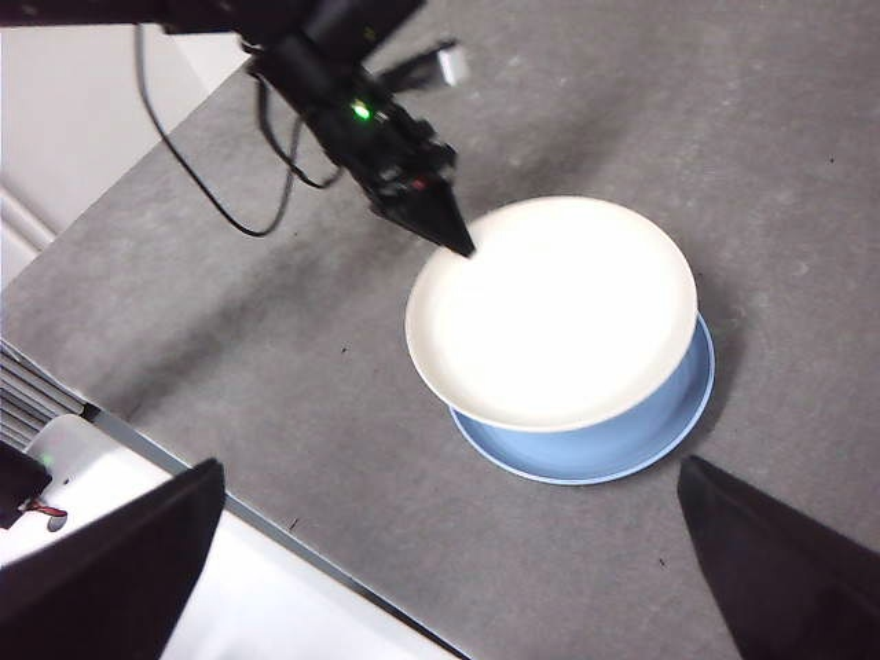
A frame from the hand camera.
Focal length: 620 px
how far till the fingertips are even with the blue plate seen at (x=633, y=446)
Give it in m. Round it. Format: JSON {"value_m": 0.27}
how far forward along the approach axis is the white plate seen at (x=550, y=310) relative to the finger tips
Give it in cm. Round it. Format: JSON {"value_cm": 31}
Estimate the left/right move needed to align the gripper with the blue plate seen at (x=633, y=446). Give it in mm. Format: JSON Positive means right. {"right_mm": 127}
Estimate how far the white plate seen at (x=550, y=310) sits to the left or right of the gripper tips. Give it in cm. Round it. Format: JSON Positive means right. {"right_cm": 7}
